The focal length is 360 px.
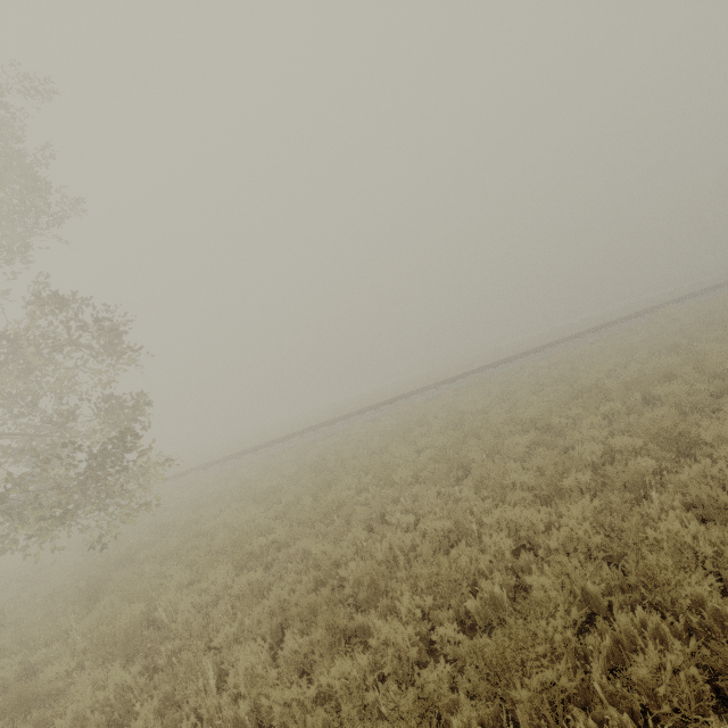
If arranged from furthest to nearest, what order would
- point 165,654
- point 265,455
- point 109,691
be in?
point 265,455
point 165,654
point 109,691

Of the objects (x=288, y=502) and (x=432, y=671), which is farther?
(x=288, y=502)

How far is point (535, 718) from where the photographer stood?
3035mm

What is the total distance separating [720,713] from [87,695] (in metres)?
6.98

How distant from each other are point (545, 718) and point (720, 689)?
1.45m

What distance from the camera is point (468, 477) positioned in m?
8.38

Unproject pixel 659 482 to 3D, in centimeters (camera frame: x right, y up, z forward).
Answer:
(484, -195, 597)

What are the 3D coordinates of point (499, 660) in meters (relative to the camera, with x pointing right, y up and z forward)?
(1.26, -2.74, 3.37)

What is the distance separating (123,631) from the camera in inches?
252

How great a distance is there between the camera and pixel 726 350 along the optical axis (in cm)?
1126

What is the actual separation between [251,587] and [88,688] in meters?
2.29

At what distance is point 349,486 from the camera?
37.5ft

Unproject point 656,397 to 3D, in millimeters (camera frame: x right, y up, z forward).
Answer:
(8053, -923, 10008)

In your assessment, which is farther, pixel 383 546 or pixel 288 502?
pixel 288 502

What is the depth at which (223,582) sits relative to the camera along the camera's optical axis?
6941mm

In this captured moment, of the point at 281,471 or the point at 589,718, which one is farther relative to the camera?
the point at 281,471

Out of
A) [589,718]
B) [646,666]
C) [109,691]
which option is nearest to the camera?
[589,718]

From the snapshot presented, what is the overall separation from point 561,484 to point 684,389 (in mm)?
5243

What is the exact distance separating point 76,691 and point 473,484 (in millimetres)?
7419

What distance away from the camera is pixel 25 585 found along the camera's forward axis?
11.3 m

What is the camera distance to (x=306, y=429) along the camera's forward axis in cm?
2612

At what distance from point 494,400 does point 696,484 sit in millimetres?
10301
